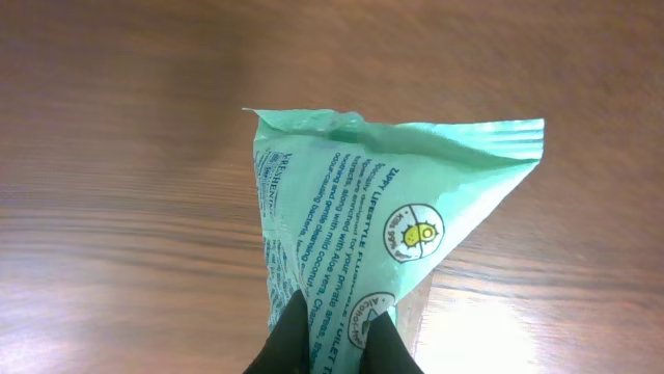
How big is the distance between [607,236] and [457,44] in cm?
16.6

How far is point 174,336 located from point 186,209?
9.2cm

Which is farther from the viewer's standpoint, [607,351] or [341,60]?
[607,351]

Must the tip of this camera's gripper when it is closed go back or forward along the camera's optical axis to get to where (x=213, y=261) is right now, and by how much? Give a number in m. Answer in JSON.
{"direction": "forward", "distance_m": 0.132}

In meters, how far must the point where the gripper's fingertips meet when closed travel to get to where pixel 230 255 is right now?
0.147

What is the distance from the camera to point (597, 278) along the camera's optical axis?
0.762 feet

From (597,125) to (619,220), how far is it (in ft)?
0.223

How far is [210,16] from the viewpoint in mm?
204

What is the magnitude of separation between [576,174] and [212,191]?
24.1cm

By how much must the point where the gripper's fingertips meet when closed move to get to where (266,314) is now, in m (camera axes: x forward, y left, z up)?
(0.138, 0.043, -0.054)

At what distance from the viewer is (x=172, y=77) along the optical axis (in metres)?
0.209

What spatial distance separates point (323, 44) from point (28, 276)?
0.250 metres

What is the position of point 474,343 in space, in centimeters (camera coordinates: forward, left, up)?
(23.8, -10.4, -11.2)

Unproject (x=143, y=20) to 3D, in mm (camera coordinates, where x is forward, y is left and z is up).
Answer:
(204, 113, 101)

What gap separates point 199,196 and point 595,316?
0.287 metres

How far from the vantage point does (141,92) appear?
0.210 metres

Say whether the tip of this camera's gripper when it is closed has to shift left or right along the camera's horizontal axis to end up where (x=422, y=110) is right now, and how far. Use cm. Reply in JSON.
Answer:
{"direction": "right", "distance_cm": 6.0}

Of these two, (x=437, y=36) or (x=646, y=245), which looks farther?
(x=646, y=245)

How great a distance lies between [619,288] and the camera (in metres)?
0.234

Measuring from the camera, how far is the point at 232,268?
0.227 meters

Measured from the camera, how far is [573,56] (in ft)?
0.690

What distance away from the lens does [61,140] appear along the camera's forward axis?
0.214 metres

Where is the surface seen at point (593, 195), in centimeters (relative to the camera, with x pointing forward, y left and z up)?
(22.4, -17.8, -0.7)

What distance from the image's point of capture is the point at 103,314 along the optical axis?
0.231 m
